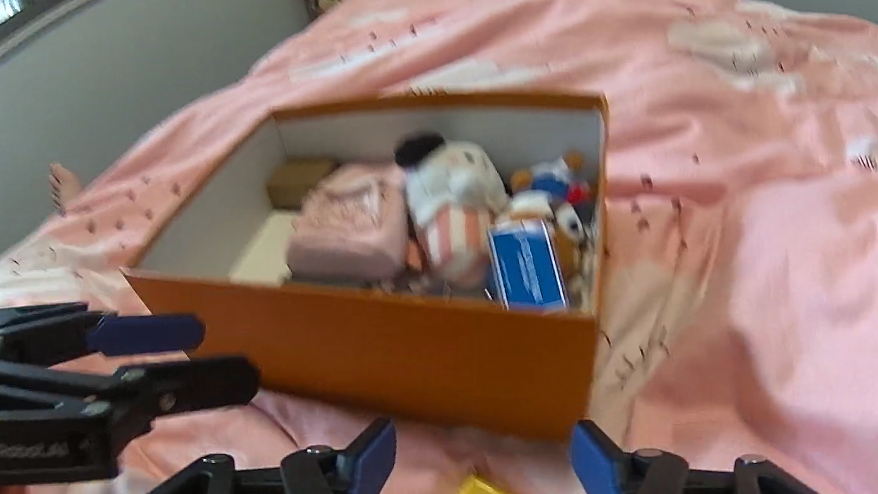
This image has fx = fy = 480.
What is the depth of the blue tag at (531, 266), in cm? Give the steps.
True size: about 4.1 cm
Edge pixels: (492, 273), (557, 262)
Apparent size = sqrt((557 - 492)^2 + (273 - 262)^2) = 66 px
Depth = focal length * true size / apparent size = 480 * 4.1 / 66 = 29.8 cm
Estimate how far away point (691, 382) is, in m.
0.24
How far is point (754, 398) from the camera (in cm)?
21.2
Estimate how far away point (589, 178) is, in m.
0.36
